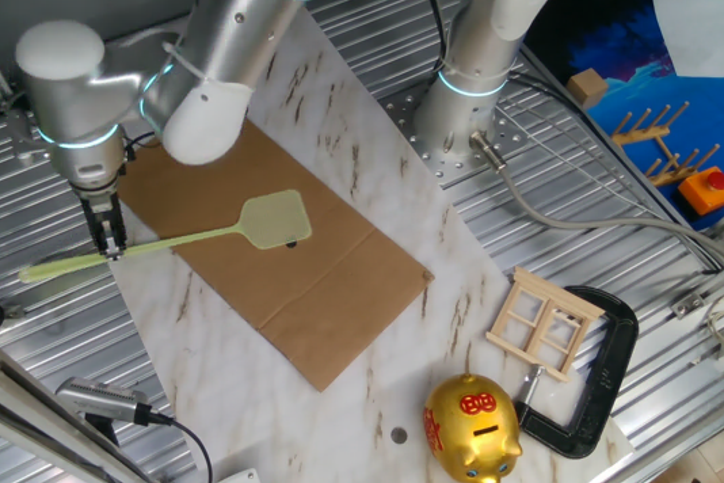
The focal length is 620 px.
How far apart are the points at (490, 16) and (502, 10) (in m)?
0.030
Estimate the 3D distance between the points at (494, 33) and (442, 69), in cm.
13.8
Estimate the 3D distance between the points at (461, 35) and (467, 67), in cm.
5.5
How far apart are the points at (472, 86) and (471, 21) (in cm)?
12.4
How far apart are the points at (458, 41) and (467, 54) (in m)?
0.025
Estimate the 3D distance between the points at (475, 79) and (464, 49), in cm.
6.0
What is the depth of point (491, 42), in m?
0.971
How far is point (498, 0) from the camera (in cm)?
88.7
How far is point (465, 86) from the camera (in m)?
1.062
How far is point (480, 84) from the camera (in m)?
1.054
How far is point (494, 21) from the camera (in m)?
0.929
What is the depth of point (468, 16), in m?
0.966
